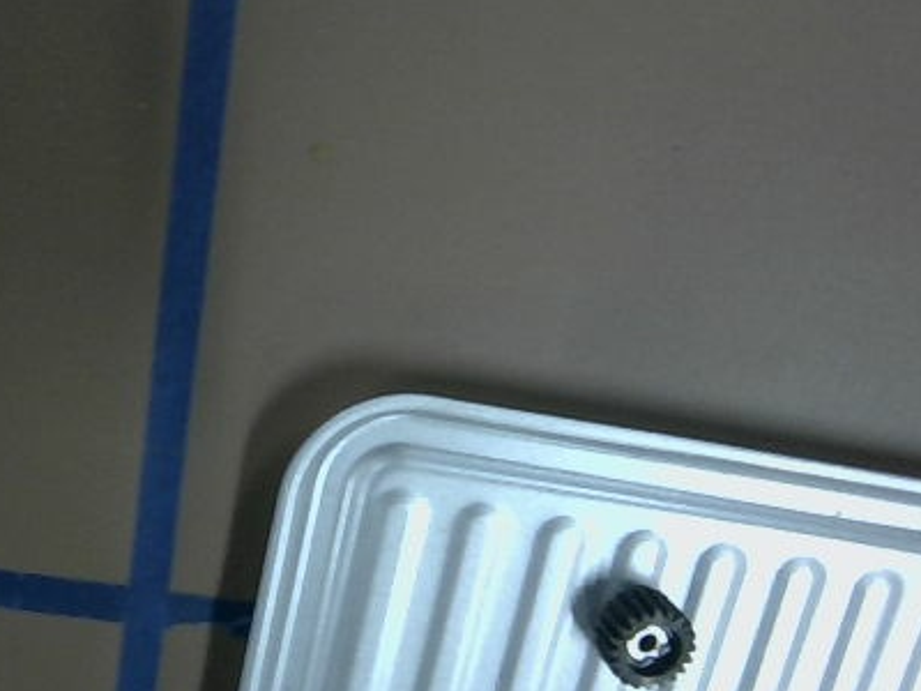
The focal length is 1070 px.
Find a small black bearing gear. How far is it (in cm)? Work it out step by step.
Position in the image: (645, 634)
Endpoints: (607, 601), (677, 671)
Size in pixels = sqrt((677 - 607)^2 + (671 - 601)^2) = 99 px
True size ≈ 2.2 cm
Depth = focal length * true size / size in pixels = 1070 * 2.2 / 99 = 23.8 cm
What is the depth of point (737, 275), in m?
0.243
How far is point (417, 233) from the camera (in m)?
0.239
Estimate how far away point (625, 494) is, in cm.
25.3
